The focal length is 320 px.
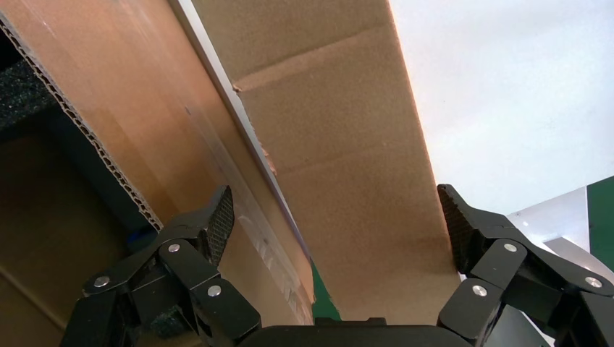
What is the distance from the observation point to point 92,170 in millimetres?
439

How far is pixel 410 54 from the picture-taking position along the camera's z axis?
315mm
